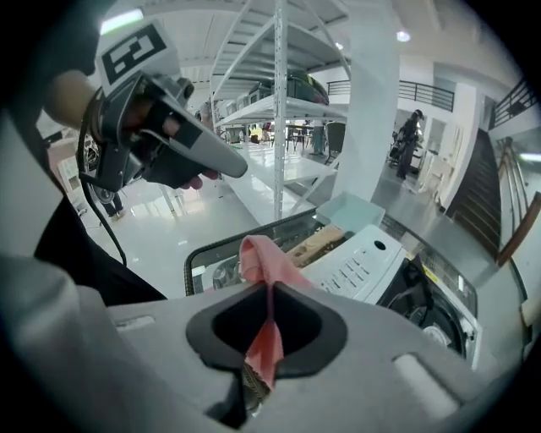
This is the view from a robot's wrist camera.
Input: What depth would a depth sensor at the camera report for the surface at 223,259? Tell me briefly.
Output: Somewhere near 0.262 metres.
Input: Depth check: which is nearer the camera, the cloth at 262,257 or the stove at 363,263? Tell me briefly.
Output: The cloth is closer.
Input: what depth is the surface at 366,282 at
Tell me briefly.
Output: Estimated at 0.128 metres.
Input: camera to the surface at 350,178 distance pls
Tell me briefly.
Output: It's 0.720 metres away.
Input: Is the surface at 174,267 nearer than 0.5 metres to the camera or not? (Y/N)
Output: N.
Input: The surface at 242,134 is how far from the camera? Tell me briefly.
Output: 2.174 metres.
